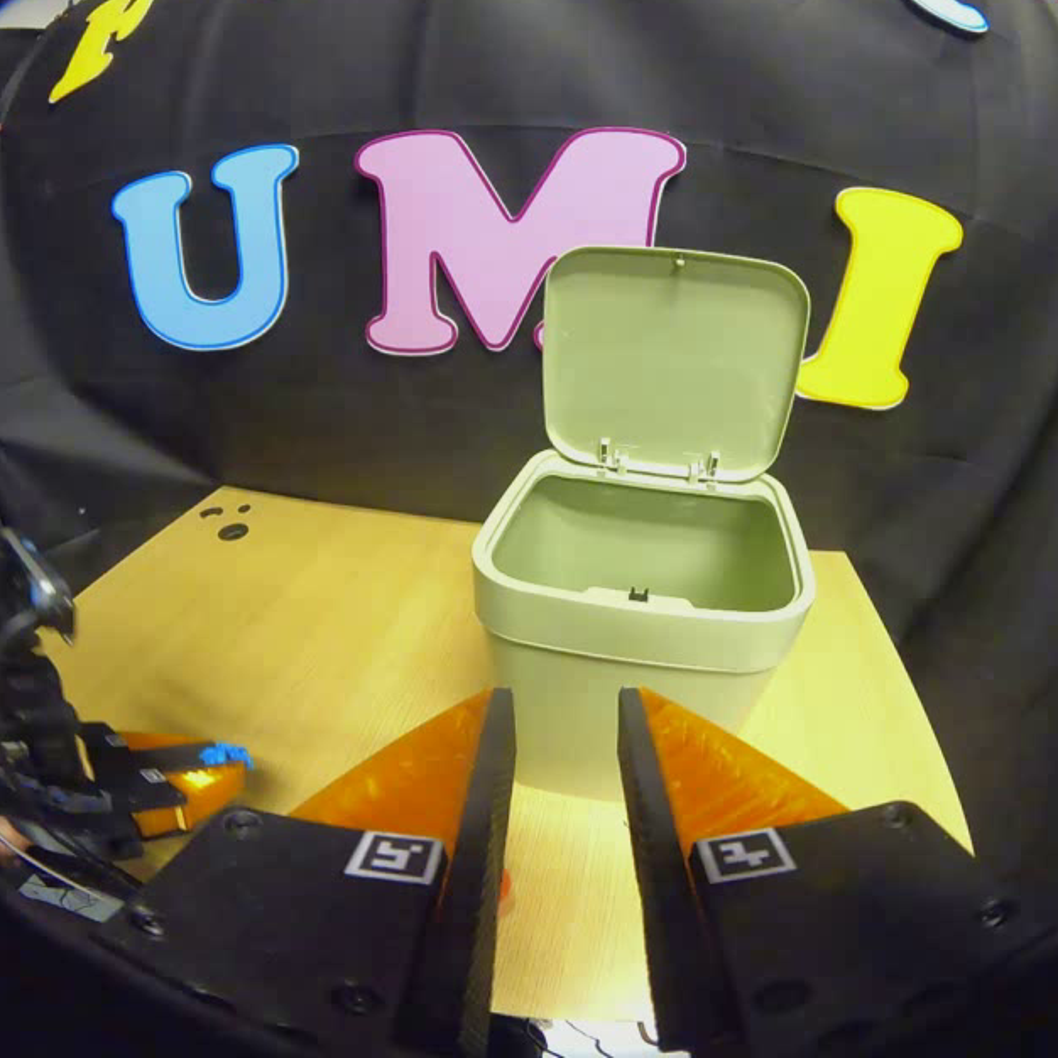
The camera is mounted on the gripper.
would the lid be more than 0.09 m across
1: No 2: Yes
2

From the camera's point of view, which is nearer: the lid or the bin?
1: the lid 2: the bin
1

